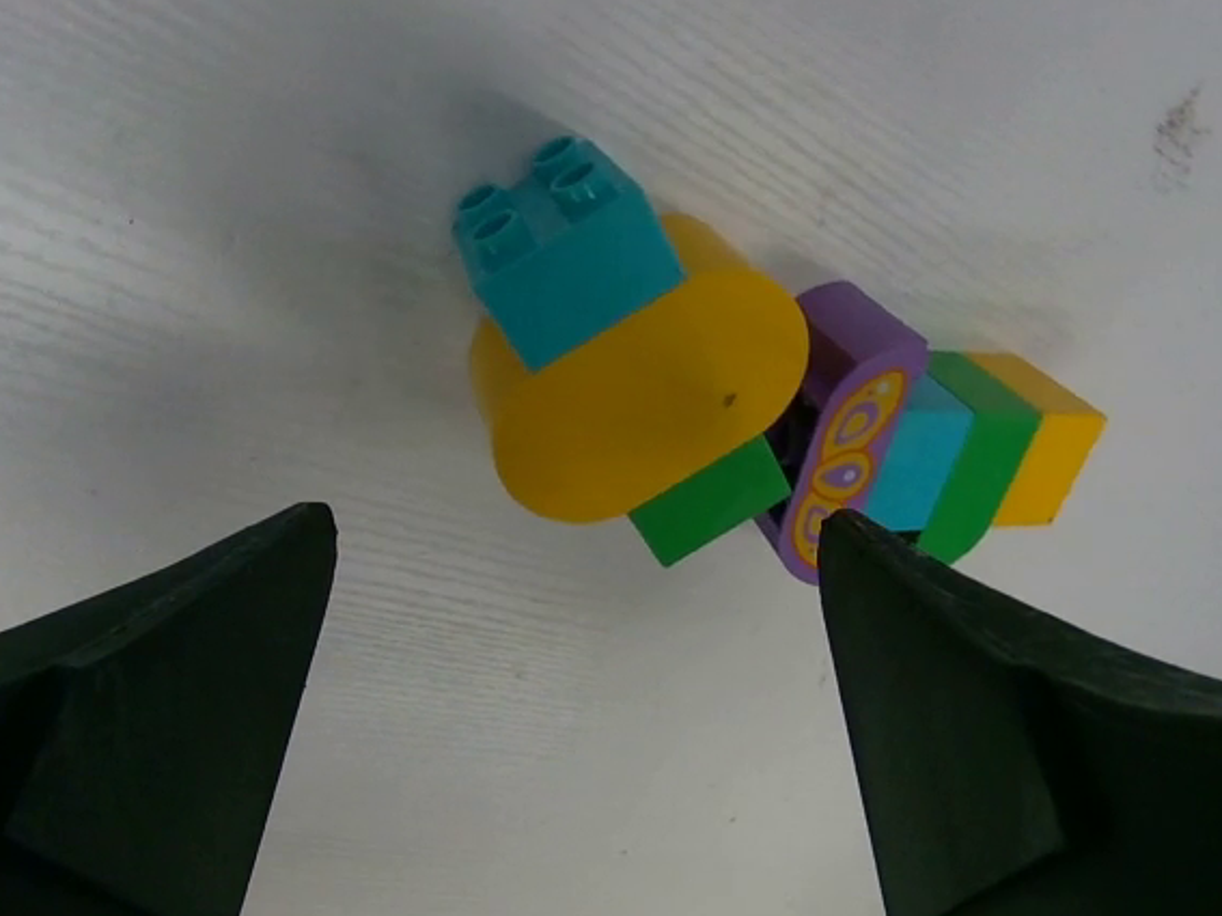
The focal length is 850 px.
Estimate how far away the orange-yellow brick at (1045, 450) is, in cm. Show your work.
True size ≈ 3.6 cm
Edge pixels: (1033, 366), (1055, 511)
Apparent size = √((1055 - 1033)² + (511 - 366)²) = 147 px
Distance = focal length · true size / apparent size = 850 · 3.6 / 147 = 20.8 cm
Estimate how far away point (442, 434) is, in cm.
18.2
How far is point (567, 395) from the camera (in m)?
0.150
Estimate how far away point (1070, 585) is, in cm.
27.7
